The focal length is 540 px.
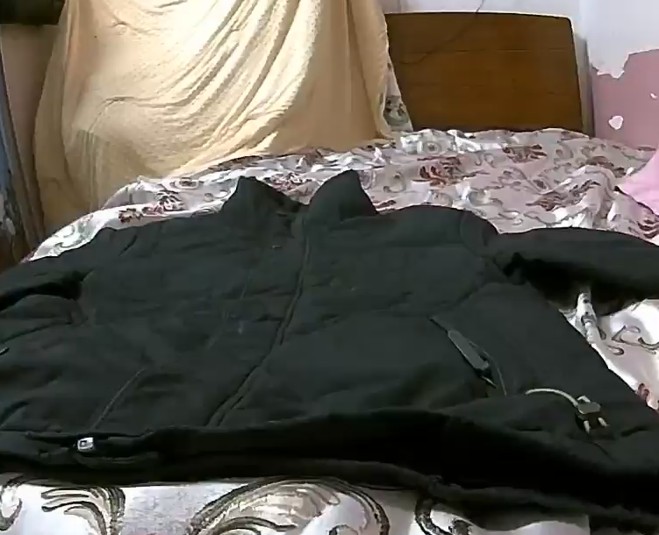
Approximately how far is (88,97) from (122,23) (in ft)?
1.162

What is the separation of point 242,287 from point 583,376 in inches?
12.59

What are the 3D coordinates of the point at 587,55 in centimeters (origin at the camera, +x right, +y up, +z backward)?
(97.2, 86.9, -181.6)

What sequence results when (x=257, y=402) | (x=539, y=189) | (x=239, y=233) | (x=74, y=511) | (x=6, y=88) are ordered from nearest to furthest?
(x=74, y=511), (x=257, y=402), (x=239, y=233), (x=539, y=189), (x=6, y=88)

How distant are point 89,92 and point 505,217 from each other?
4.448ft

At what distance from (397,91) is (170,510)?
1899mm

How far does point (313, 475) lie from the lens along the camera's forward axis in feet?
0.526

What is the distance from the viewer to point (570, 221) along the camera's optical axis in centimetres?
71.4

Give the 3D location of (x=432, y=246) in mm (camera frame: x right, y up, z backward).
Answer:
(103, 23, -544)

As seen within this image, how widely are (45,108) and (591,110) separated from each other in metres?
1.903

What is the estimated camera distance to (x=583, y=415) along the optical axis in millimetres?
187

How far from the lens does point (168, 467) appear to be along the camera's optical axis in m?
0.162

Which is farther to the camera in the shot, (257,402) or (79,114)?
(79,114)

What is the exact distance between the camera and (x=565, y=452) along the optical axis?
0.534ft

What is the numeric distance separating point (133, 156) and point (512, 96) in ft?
4.296

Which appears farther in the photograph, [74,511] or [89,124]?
[89,124]

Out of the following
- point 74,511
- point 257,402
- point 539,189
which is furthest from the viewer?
point 539,189

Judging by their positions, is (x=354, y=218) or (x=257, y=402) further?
(x=354, y=218)

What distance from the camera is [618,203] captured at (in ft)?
2.410

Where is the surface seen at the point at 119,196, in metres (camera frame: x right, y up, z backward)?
(-0.414, 0.159, -1.037)

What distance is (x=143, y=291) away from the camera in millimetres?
487

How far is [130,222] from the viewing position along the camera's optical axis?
824mm

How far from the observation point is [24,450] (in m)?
0.170
